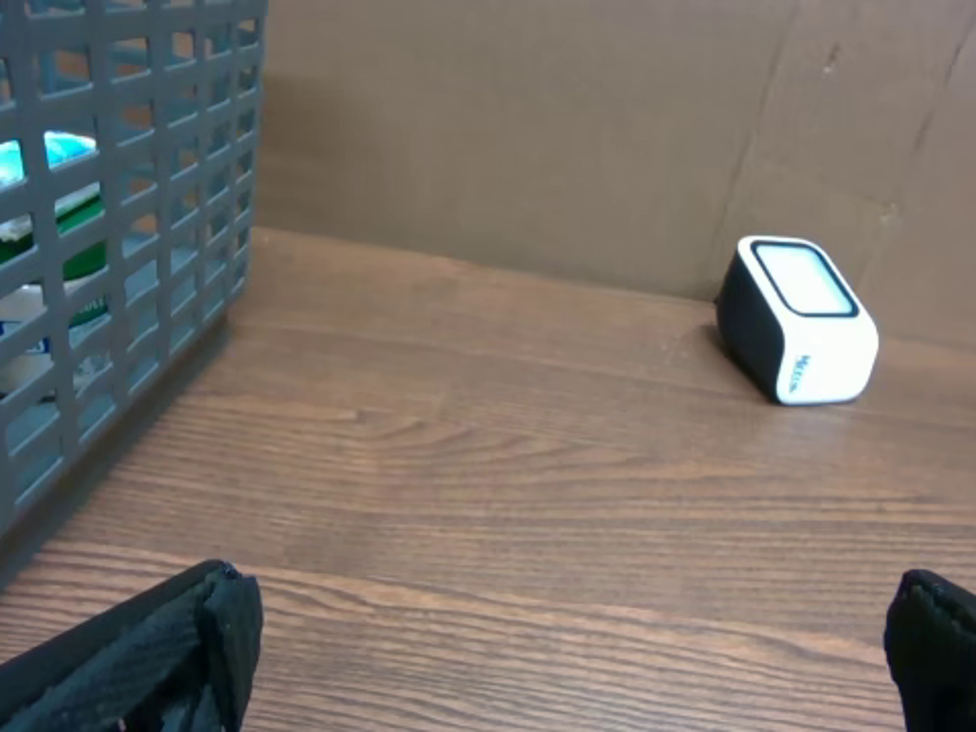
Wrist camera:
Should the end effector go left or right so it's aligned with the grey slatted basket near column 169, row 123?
I'd say left.
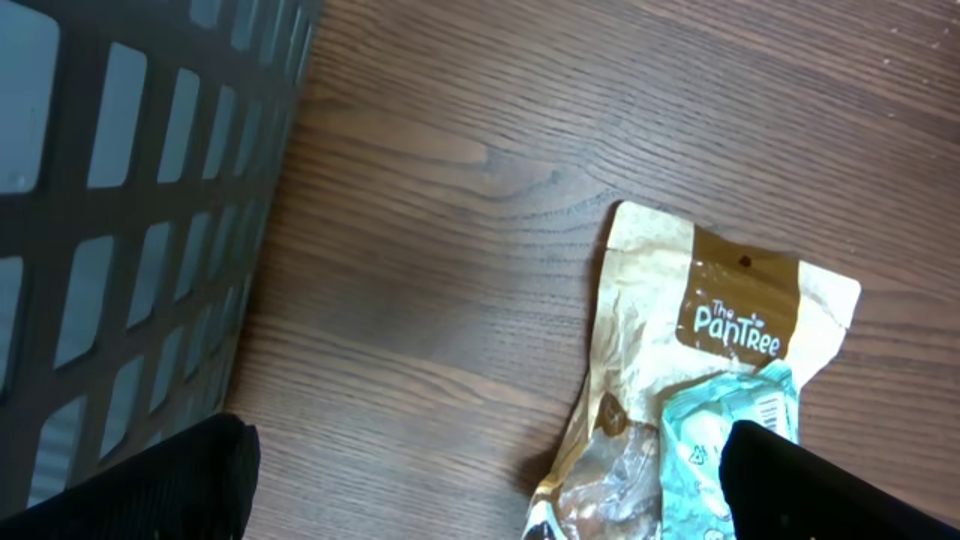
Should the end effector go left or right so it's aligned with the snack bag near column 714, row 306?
I'd say right.
